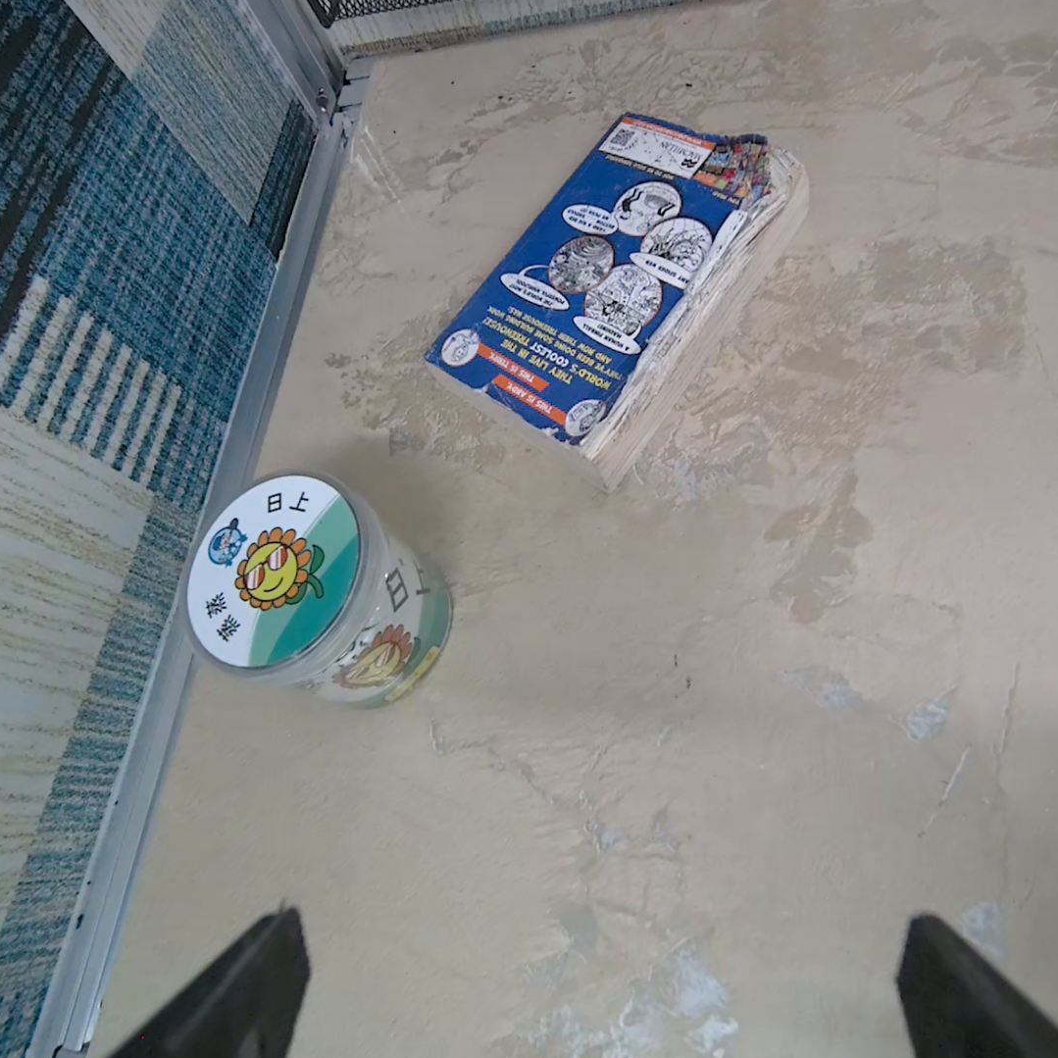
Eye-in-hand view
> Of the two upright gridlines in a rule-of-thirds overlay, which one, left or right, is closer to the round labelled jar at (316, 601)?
left
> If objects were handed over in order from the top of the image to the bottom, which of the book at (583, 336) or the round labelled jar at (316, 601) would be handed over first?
the book
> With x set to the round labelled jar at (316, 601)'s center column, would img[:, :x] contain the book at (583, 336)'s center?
no
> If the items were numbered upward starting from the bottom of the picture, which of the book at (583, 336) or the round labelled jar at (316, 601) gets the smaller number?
the round labelled jar
